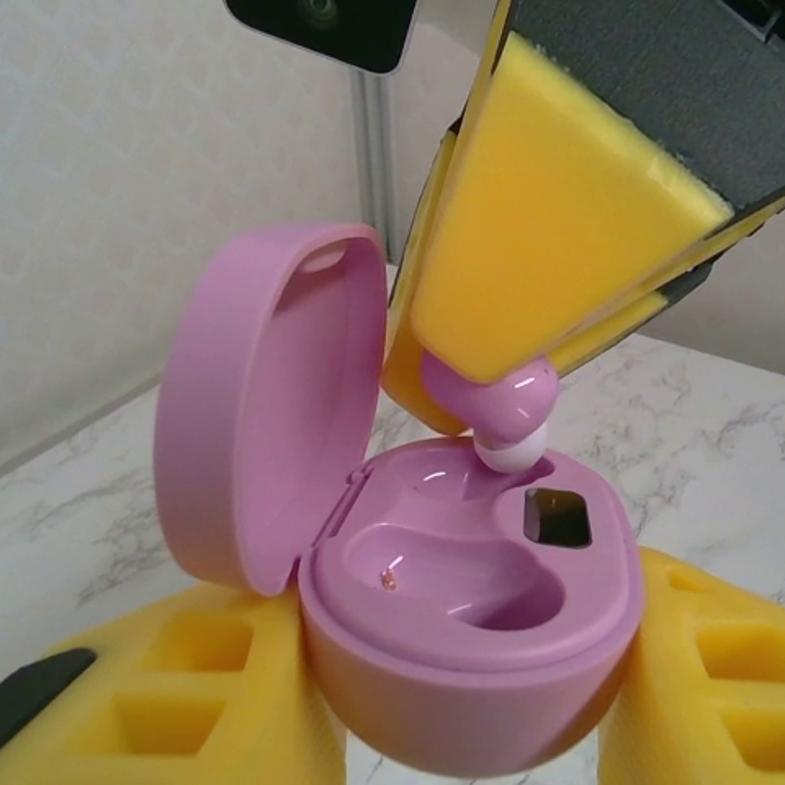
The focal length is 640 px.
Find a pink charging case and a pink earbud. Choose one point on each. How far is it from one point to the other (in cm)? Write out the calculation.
Pink charging case: at (471, 596), depth: about 8.1 cm
Pink earbud: at (507, 412), depth: about 8.9 cm
Difference across the image: about 2.3 cm
Depth difference = 8.9 - 8.1 = 0.8 cm
Straight-line distance = sqrt(difference across the image^2 + depth difference^2) = sqrt(2.3^2 + 0.8^2) = 2.4 cm
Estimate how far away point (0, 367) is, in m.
0.54
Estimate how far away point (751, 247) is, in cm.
69.7
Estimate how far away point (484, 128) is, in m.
0.08
